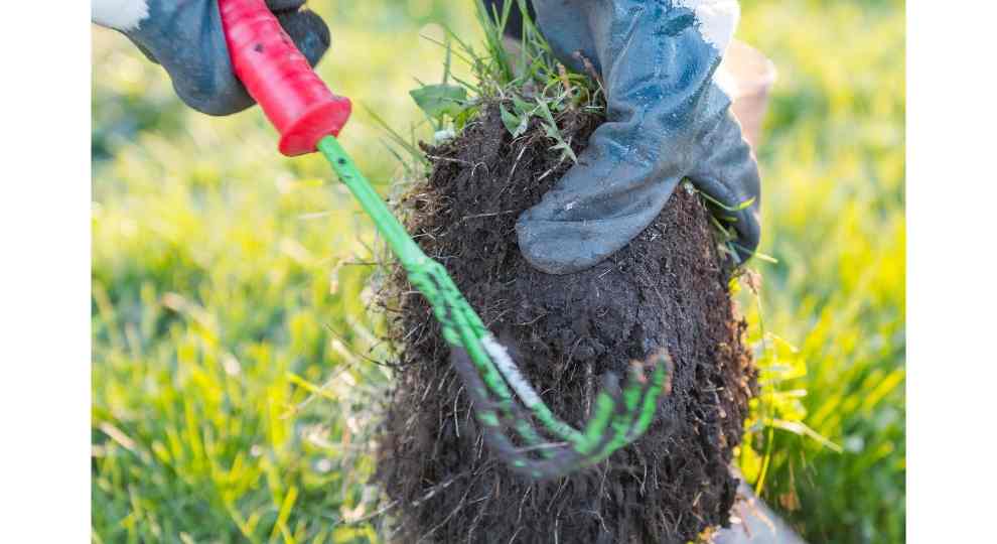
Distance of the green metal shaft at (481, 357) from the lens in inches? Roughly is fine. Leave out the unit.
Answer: 23
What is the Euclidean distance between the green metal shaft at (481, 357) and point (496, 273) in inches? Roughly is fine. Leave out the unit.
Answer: 3
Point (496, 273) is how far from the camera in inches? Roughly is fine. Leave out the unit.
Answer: 25
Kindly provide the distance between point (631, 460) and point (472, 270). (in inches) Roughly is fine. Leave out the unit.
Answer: 4
